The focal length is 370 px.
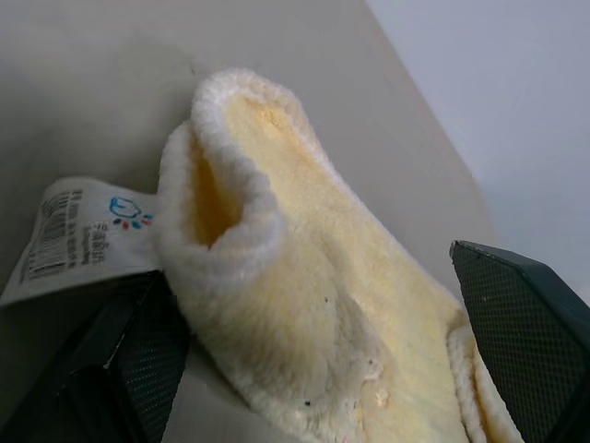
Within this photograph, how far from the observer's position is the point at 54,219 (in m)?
0.075

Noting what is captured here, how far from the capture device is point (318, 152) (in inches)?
6.49

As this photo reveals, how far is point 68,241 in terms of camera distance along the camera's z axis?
7.3cm

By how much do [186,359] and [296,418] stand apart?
0.032m

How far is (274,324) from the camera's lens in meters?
0.077

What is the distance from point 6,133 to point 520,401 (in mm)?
121

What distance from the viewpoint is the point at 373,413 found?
0.114 meters

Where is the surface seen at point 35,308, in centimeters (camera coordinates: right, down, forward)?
(-5.1, 1.7, 7.0)

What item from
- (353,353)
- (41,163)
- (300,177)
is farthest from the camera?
(300,177)

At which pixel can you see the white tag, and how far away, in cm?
[78,235], 7.3 cm

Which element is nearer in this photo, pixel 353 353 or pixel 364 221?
pixel 353 353

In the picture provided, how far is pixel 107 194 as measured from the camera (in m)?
0.084

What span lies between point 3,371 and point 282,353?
5.2 centimetres

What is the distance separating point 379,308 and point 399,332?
1.9 centimetres

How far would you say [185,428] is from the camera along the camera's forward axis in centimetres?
7.8

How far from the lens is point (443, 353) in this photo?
20.6 cm

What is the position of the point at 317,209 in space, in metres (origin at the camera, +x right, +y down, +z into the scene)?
(0.009, -0.005, 0.149)

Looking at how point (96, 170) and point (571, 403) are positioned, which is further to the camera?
point (96, 170)
